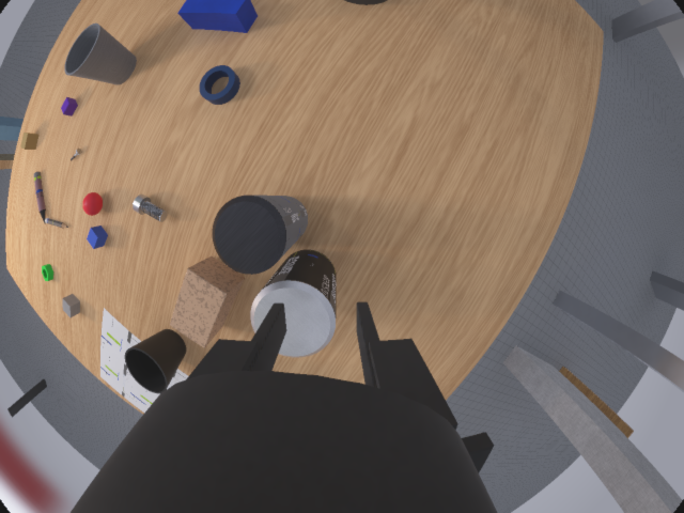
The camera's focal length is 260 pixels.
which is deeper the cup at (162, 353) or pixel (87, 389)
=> pixel (87, 389)
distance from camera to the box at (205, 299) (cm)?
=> 24.7 cm
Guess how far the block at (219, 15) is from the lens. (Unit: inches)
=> 7.5 in
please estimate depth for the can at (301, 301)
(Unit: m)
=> 0.182 m
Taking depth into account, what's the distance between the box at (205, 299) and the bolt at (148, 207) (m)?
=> 0.149 m
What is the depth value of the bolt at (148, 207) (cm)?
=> 26.3 cm
